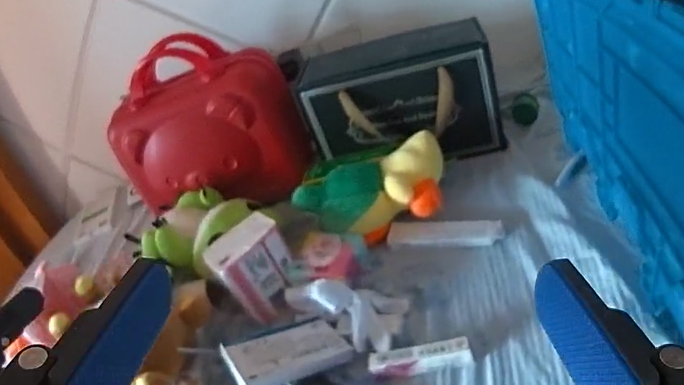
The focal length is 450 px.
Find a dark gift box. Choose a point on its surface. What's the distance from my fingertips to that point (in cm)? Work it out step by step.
Where the fingertips would meet: at (357, 254), depth ≈ 12.9 cm
Dark gift box: at (388, 77), depth ≈ 59.7 cm
Ahead = object depth − fingertip depth = 59.7 − 12.9 = 46.8 cm
Right of the fingertips ≈ 4.6 cm
Down from the fingertips ≈ -11.0 cm
Total distance = √(ahead² + right² + down²) = √(46.8² + 4.6² + (-11.0)²) = 48.3 cm
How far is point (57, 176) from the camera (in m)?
0.92
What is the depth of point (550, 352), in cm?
36.0
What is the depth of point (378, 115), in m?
0.63
